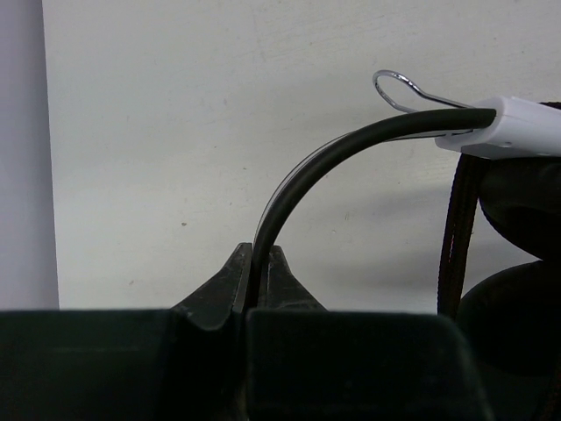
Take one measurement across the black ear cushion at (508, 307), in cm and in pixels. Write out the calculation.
True size: about 4.9 cm
Edge pixels: (508, 269), (508, 372)
Apparent size = 372 - 269 = 103 px
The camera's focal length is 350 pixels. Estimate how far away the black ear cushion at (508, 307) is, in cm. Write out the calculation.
Depth = focal length * true size / apparent size = 350 * 4.9 / 103 = 16.7 cm
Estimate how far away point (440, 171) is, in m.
0.30
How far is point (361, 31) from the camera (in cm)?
33.1
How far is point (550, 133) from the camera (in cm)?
12.2
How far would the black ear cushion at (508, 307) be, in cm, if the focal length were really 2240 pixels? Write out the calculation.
Depth = focal length * true size / apparent size = 2240 * 4.9 / 103 = 106.6 cm
